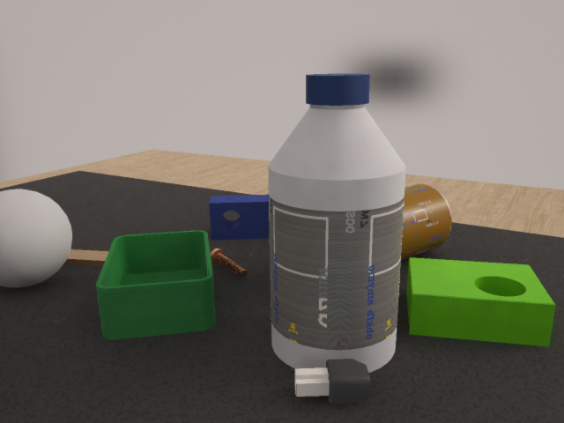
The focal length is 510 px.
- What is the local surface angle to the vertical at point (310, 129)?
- approximately 37 degrees
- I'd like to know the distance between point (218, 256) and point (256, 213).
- approximately 0.066 m
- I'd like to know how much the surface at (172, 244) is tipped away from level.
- approximately 90 degrees
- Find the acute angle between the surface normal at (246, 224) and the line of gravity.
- approximately 90 degrees
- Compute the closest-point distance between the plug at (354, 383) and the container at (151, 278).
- approximately 0.073 m
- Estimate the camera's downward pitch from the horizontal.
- approximately 17 degrees
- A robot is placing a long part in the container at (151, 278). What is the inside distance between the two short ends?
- approximately 0.084 m
